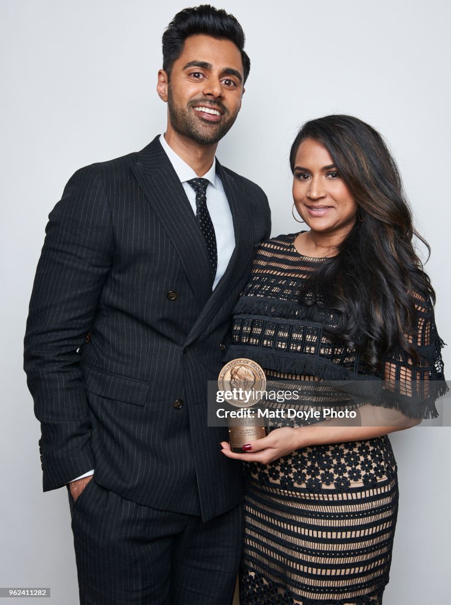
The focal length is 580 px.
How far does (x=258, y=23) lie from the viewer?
3.12 meters

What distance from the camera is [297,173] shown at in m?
2.41

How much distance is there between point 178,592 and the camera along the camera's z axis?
2.29 metres

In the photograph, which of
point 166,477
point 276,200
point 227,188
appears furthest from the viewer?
point 276,200

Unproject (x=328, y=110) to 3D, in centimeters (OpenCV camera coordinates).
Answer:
(55, -102, 311)

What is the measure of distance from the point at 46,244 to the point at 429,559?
265 cm

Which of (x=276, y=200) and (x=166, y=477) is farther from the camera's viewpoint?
(x=276, y=200)

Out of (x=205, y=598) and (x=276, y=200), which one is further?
(x=276, y=200)

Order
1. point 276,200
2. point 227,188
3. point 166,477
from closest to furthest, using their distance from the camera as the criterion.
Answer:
point 166,477, point 227,188, point 276,200

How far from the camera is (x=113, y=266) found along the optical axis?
6.81ft

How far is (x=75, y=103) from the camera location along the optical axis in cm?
309

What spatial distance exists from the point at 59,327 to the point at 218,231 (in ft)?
2.37

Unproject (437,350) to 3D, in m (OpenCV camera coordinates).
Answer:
(0.81, 0.18, 2.23)

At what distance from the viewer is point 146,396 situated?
204 cm

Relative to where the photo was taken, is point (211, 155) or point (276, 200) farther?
point (276, 200)

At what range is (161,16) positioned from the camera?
309 centimetres

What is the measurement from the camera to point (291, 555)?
213cm

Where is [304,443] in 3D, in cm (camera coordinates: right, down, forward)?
(28, 50, 207)

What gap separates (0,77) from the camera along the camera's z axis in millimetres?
3043

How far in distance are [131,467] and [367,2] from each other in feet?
8.67

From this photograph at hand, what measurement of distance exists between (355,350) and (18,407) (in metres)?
1.97

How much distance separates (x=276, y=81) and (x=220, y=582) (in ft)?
8.09

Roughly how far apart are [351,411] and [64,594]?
2190 millimetres
